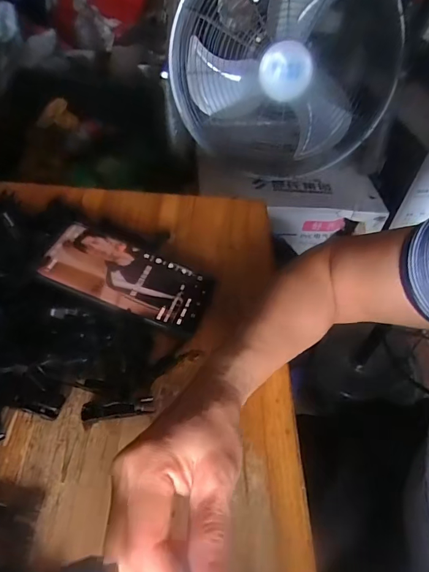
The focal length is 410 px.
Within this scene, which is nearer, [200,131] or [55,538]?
[55,538]

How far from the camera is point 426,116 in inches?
33.76

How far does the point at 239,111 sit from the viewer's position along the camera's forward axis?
0.900m

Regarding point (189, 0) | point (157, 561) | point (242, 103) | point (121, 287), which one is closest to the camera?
point (157, 561)

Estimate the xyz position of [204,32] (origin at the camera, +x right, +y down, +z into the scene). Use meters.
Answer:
(-0.021, -0.522, 0.844)

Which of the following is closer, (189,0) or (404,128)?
(189,0)

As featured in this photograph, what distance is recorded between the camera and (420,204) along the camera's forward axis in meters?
0.929

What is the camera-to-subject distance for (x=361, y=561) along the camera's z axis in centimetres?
39.1

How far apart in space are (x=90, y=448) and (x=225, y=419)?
130mm

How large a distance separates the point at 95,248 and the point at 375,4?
739 mm

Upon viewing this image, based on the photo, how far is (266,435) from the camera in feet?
1.064

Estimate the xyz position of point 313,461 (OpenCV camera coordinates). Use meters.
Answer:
(0.103, 0.182, 0.427)

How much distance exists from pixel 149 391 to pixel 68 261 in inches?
5.90

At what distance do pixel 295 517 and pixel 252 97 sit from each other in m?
0.797

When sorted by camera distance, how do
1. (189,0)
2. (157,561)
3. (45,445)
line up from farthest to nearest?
(189,0) > (45,445) > (157,561)

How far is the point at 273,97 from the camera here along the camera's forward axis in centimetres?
87.4

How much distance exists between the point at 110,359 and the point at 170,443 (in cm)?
16.1

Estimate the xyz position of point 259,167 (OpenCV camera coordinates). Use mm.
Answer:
(114, -300, 1040)

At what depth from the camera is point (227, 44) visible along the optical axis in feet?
2.759

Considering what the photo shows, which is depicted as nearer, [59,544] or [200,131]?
[59,544]

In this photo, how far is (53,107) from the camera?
1.306 meters

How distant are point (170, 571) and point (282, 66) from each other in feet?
2.666

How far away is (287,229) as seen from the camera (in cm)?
94.8
